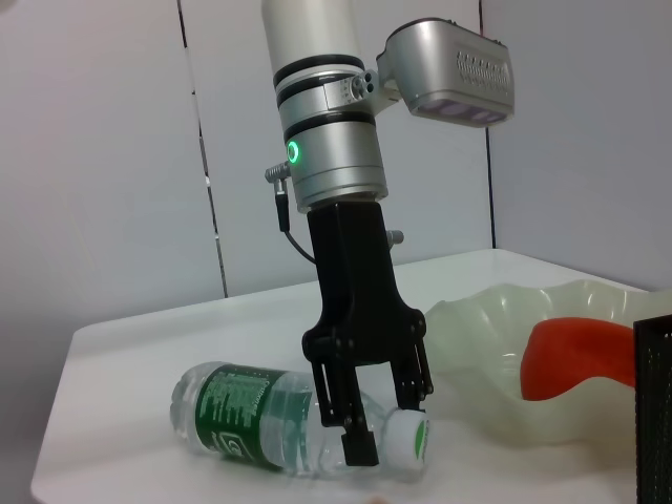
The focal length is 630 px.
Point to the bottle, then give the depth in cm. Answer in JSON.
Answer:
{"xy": [253, 431], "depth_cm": 39.3}

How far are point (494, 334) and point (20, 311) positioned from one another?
59.1cm

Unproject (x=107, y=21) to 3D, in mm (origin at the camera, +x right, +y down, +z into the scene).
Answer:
(-286, -282, 780)

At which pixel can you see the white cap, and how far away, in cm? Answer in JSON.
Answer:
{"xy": [406, 439], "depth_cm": 36.5}

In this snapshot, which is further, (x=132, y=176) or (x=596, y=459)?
(x=132, y=176)

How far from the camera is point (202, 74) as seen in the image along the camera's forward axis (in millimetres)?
822

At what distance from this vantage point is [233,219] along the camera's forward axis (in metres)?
0.869

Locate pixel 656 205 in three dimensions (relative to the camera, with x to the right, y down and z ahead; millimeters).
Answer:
(323, -50, 662)

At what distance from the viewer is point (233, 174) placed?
858 mm

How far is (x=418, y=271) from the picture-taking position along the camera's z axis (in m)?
0.879

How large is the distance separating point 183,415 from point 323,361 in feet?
0.450

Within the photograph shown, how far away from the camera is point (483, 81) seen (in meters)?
0.323

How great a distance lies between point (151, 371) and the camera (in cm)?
61.8

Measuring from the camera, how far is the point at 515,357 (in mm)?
519

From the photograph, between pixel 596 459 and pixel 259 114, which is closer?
pixel 596 459

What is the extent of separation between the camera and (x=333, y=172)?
0.345 m

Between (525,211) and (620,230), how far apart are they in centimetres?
17.5

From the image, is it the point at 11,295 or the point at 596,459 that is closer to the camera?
the point at 596,459

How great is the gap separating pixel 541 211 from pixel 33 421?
0.718 meters
